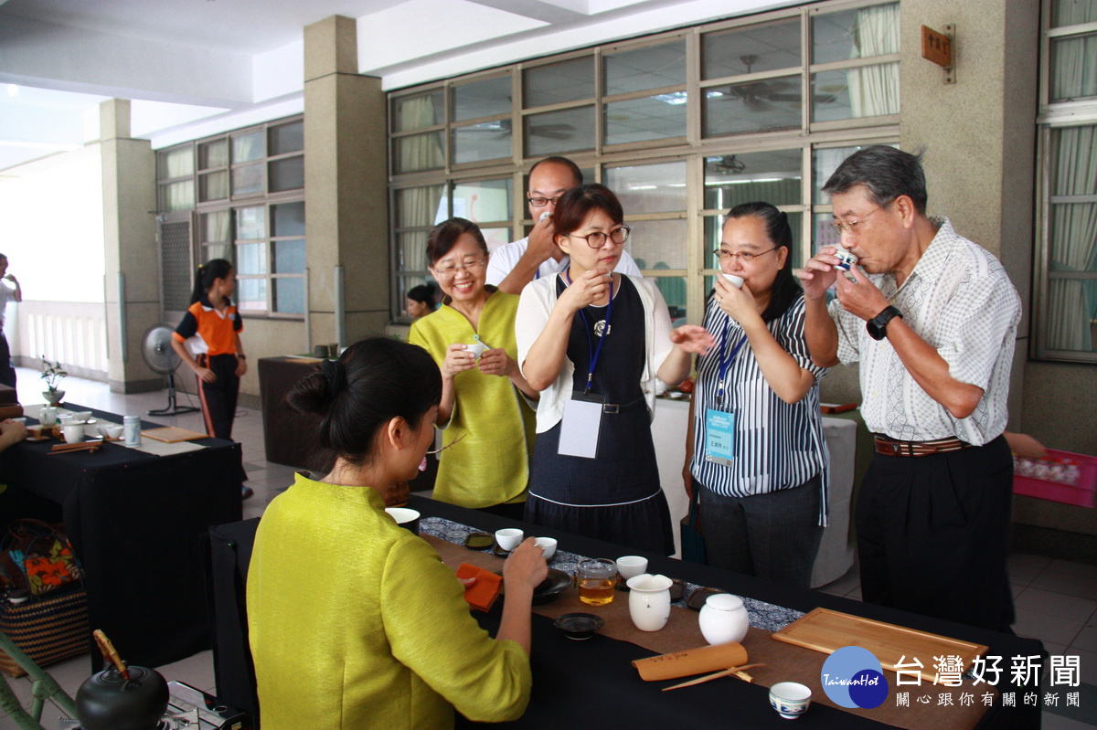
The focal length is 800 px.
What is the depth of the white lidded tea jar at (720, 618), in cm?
134.5
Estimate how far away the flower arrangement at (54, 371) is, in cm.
403.9
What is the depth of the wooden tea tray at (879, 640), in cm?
134.9
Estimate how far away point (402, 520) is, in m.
1.807
